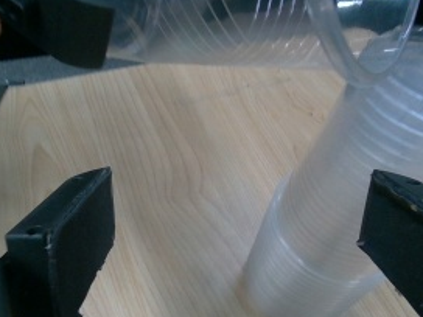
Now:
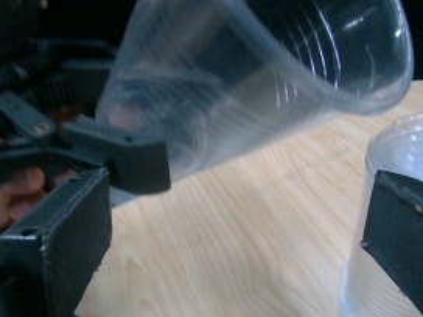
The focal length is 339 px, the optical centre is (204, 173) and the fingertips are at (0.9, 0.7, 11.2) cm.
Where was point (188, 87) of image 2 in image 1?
out of view
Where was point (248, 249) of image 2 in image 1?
[173, 156]
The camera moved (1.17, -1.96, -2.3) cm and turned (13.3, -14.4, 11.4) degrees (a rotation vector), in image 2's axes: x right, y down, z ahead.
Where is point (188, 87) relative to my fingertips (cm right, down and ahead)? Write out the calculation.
Same point in image 1: out of view, so can't triangulate
Depth ≈ 8.4 cm
Right of the camera = (x - centre x) · depth / focal length = (188 - 204) · 8.4 / 339 = -0.4 cm
Down from the camera = (y - centre y) · depth / focal length = (87 - 173) · 8.4 / 339 = -2.1 cm
Offset = (right, down, depth) - fingertips = (-0.4, -2.1, 8.4) - (0.9, 0.7, 11.2) = (-1.3, -2.8, -2.8) cm
Between the fingers? no
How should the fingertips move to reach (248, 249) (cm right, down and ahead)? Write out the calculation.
Same point in image 1: (173, 156)
Lens distortion: small
Without the rotation = (173, 156) rotated by (-13.3, 14.4, -11.4) degrees = (264, 233)
Disparity in x = 264 - 248 = 16 px
Pixels from centre = 264 - 204 = 60 px
Depth = (focal length · move right - pixels from centre · move ahead) / disparity = (339 · 1.17 - 60 · (-2.3)) / 16 = (396.63 - (-138)) / 16 = 534.63 / 16 = 33.4 cm
Right of the camera = (x - centre x) · depth / focal length = (248 - 204) · 33.4 / 339 = 4.3 cm
Down from the camera = (y - centre y) · depth / focal length = (249 - 173) · 33.4 / 339 = 7.5 cm
Offset = (right, down, depth) - fingertips = (4.3, 7.5, 33.4) - (0.9, 0.7, 11.2) = (3.4, 6.8, 22.2) cm
Between the fingers? no
